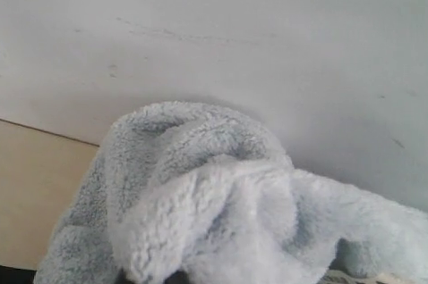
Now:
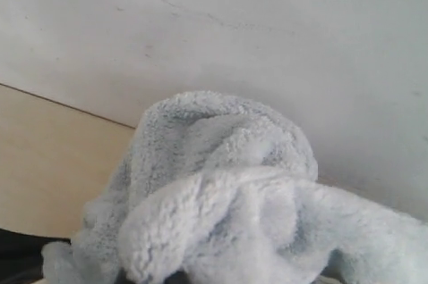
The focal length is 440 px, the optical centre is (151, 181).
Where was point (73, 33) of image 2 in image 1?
[36, 57]
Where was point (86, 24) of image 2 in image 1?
[46, 48]
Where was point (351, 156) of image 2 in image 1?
[325, 161]
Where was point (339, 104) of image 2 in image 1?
[306, 111]
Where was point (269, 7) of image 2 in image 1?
[222, 19]
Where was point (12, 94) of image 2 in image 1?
out of view
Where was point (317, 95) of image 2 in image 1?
[283, 103]
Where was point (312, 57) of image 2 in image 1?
[272, 66]
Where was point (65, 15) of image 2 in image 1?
[25, 40]
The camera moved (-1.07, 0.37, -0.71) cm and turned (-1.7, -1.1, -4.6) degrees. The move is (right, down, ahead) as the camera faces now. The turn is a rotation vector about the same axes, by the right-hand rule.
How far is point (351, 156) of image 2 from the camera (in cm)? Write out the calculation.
In image 1: (325, 161)
Lens distortion: small
With the camera's turn undone = (325, 161) rotated by (1.7, 1.1, 4.6) degrees = (337, 162)
Disparity in x = 337 - 351 = -14 px
Pixels from centre = 337 - 151 = 186 px
Depth = (focal length * move right - pixels from centre * move ahead) / disparity = (440 * (-1.07) - 186 * (-0.71)) / (-14) = (-470.8 - (-132.06)) / (-14) = -338.74 / (-14) = 24.2 cm
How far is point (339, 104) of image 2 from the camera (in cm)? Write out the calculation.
In image 1: (306, 111)
Lens distortion: small
With the camera's turn undone = (306, 111) rotated by (1.7, 1.1, 4.6) degrees = (322, 110)
Disparity in x = 322 - 339 = -17 px
Pixels from centre = 322 - 151 = 171 px
Depth = (focal length * move right - pixels from centre * move ahead) / disparity = (440 * (-1.07) - 171 * (-0.71)) / (-17) = (-470.8 - (-121.41)) / (-17) = -349.39 / (-17) = 20.6 cm
